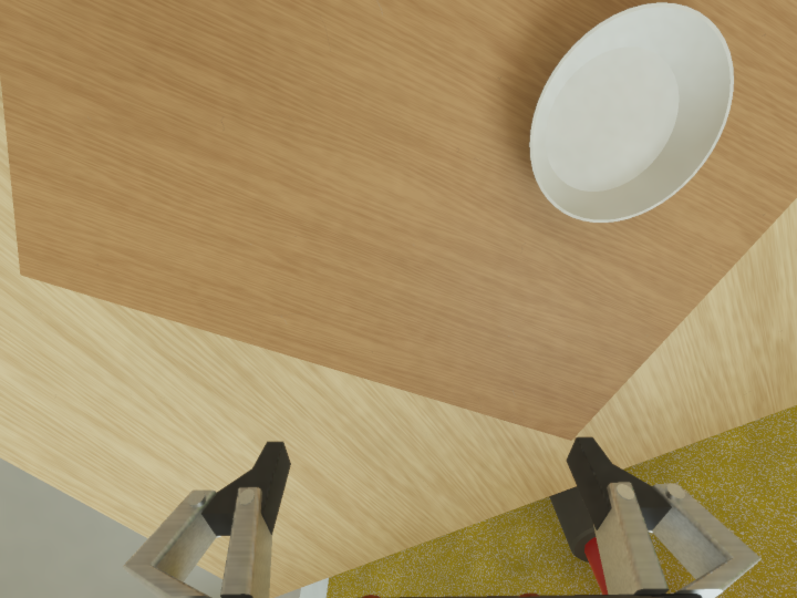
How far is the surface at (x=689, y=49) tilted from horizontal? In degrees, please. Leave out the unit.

51

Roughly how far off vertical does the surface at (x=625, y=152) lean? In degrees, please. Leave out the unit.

90

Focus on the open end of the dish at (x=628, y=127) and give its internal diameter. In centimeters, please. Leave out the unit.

11.1

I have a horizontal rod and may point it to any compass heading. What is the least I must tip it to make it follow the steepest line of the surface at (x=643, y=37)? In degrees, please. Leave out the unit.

50

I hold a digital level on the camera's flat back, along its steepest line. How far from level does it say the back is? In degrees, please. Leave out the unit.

29

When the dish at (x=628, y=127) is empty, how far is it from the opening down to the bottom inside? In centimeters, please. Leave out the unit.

1.9

